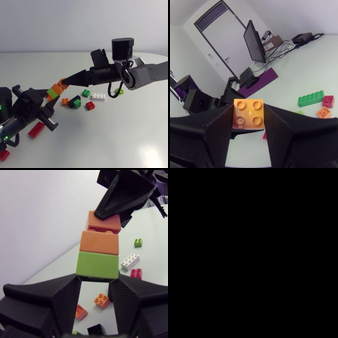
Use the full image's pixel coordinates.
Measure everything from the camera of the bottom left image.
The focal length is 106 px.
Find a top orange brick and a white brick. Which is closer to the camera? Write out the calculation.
Top orange brick: at (104, 222), depth ~ 9.7 cm
White brick: at (129, 260), depth ~ 33.1 cm
Compare the depths: 9.7 < 33.1
Answer: top orange brick
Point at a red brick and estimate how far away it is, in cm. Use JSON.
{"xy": [135, 273], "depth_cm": 27.4}
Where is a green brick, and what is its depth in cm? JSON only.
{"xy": [97, 265], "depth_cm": 8.1}
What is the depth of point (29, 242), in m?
0.57
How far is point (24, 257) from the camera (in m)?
0.56
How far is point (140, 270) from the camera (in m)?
0.28
